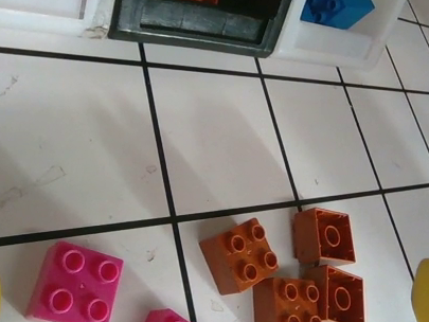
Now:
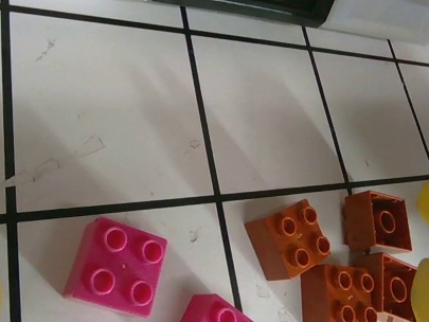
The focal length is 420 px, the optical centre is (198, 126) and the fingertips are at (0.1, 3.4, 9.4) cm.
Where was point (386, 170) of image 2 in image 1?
[334, 187]
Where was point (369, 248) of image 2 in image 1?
[317, 261]
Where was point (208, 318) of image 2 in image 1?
out of view
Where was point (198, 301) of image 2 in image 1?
[153, 316]
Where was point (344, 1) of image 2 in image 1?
[290, 34]
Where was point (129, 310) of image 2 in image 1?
out of view
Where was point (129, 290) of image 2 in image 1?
[87, 308]
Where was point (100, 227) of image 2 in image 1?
[59, 250]
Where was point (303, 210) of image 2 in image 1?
[251, 228]
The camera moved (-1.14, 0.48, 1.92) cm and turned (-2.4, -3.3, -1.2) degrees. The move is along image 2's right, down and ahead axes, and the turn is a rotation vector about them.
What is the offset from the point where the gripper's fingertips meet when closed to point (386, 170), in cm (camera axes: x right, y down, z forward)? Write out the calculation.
Match in image 1: (334, 187)
Lens distortion: small
Corrected for the turn = (334, 187) rotated by (2.4, 3.3, 1.2) degrees = (359, 173)
Parallax in x = 359 - 386 = -27 px
Pixels from centre = 359 - 198 = 161 px
Depth = (focal length * move right - pixels from centre * move ahead) / parallax = (420 * (-1.14) - 161 * 1.92) / (-27) = (-478.8 - 309.12) / (-27) = -787.92 / (-27) = 29.2 cm
Right of the camera = (x - centre x) * depth / focal length = (386 - 198) * 29.2 / 420 = 13.1 cm
Down from the camera = (y - centre y) * depth / focal length = (170 - 126) * 29.2 / 420 = 3.1 cm
Offset = (right, down, depth) - fingertips = (13.1, 3.1, 29.2) - (0.1, 3.4, 9.4) = (13.0, -0.3, 19.8) cm
Between the fingers? no
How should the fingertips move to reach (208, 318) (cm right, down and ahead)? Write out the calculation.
Match in image 1: out of view, so can't triangulate
Depth by eye ≈ 17.4 cm
Right of the camera = (x - centre x) * depth / focal length = (208 - 198) * 17.4 / 420 = 0.4 cm
Down from the camera = (y - centre y) * depth / focal length = (318 - 126) * 17.4 / 420 = 8.0 cm
Offset = (right, down, depth) - fingertips = (0.4, 8.0, 17.4) - (0.1, 3.4, 9.4) = (0.3, 4.6, 8.0) cm
Between the fingers? no
